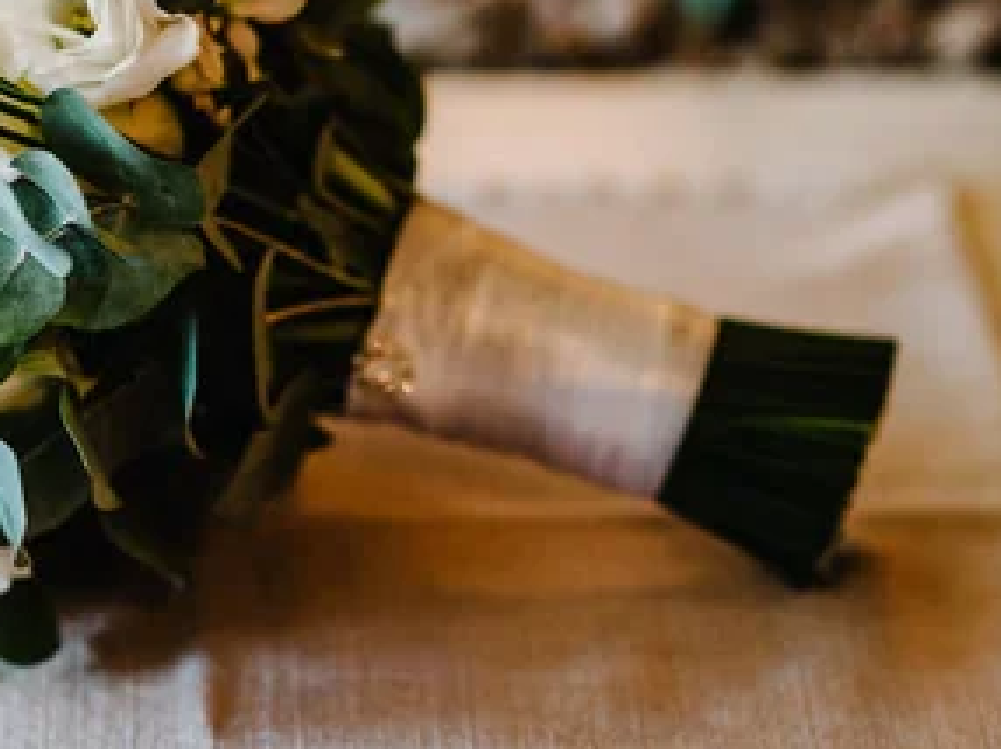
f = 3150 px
Prompt: For the beige ribbon wrap and the wedding bouquet, which is farther from the camera?
Response: The beige ribbon wrap.

Prompt: Does a 3 centimeters opening suffice to grasp the beige ribbon wrap across its width? Return a boolean.
Response: False

Prompt: What's the depth of the beige fabric runner in this frame?
Response: 72.5 centimeters.

